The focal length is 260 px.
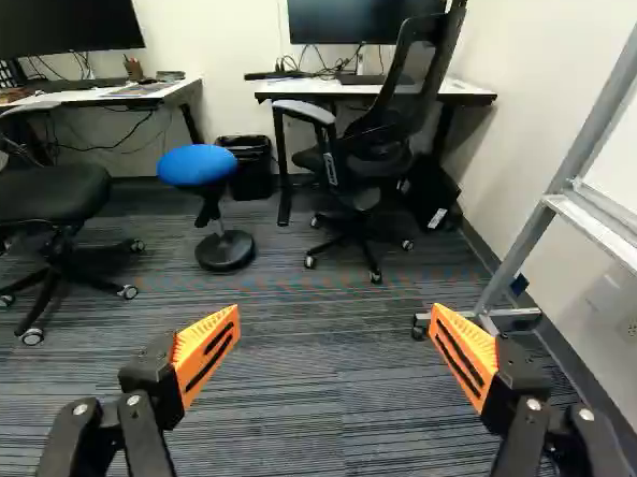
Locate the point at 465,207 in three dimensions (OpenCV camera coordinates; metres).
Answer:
(0.945, -0.196, 1.622)

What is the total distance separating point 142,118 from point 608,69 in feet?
8.065

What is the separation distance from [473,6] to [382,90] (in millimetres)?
1316

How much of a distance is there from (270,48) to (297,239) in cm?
117.5

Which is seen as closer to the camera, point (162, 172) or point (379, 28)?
point (162, 172)

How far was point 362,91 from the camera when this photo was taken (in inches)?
51.57

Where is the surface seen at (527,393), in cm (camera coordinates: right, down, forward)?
(9.2, 6.8, 10.4)

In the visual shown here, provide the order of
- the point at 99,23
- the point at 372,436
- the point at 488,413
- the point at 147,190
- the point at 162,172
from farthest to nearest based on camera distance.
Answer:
the point at 147,190, the point at 99,23, the point at 162,172, the point at 372,436, the point at 488,413

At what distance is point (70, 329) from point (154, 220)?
0.846m

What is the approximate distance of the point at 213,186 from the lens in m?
1.155

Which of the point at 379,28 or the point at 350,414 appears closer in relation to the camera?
the point at 350,414

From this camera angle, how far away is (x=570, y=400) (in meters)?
0.841

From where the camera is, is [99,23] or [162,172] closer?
[162,172]

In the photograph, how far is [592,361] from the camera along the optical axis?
81.8 centimetres

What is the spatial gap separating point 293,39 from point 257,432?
185.4 centimetres

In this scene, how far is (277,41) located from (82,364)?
76.07 inches

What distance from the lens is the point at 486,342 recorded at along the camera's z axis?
0.133m

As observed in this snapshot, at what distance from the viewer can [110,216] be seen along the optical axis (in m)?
1.838

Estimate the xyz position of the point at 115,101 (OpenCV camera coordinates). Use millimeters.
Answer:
(-957, -644, 1269)

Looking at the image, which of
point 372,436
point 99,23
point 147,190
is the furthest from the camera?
point 147,190

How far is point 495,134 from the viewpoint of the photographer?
1.351 metres

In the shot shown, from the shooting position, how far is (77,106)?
1.245 m

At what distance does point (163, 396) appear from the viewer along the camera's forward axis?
0.111 metres
